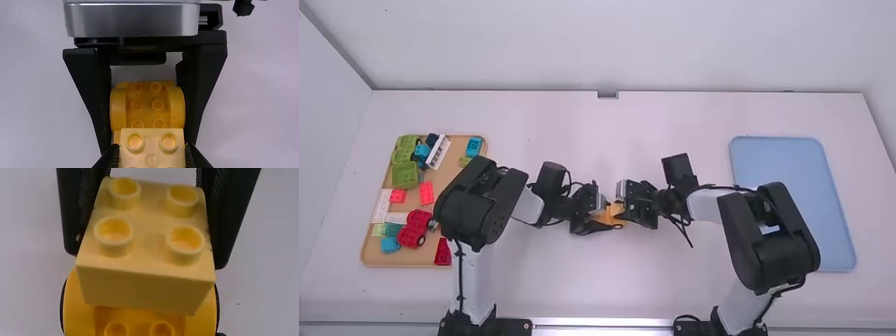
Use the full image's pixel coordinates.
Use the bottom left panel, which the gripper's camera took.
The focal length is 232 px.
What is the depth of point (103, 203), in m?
0.06
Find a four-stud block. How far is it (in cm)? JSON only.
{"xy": [148, 238], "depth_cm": 5.7}
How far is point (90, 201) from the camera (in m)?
0.06
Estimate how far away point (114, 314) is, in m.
0.08
